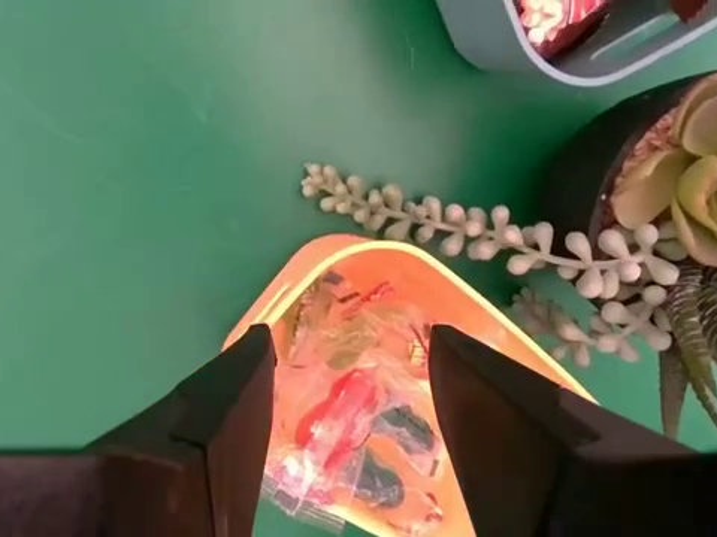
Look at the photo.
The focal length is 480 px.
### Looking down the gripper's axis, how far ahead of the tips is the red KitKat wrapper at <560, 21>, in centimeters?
8.1 centimeters.

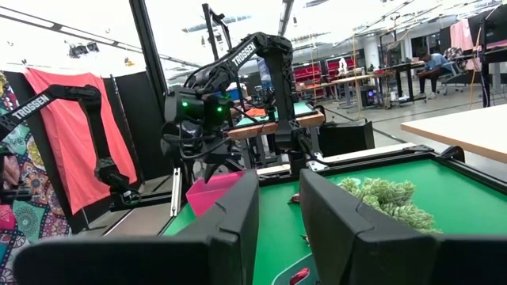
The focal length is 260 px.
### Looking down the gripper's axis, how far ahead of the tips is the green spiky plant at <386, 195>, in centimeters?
17.0 centimeters.

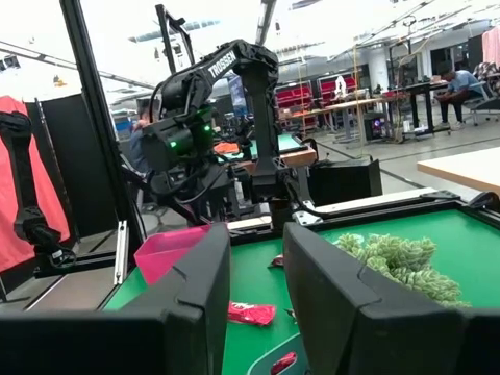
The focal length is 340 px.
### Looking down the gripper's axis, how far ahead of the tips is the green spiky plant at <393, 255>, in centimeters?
17.2 centimeters.

